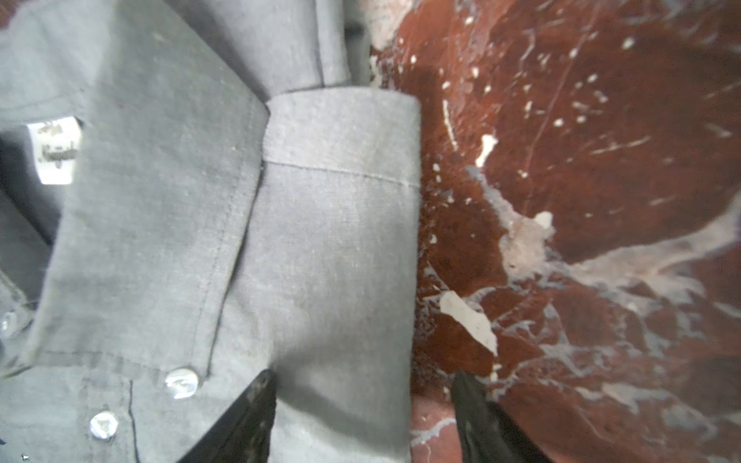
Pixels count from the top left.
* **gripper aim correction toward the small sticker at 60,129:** 5 inches to the left, 3 inches up
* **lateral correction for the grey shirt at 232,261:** 2 inches to the left
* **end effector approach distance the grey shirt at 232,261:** 1 inch
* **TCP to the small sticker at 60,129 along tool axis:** 2 inches
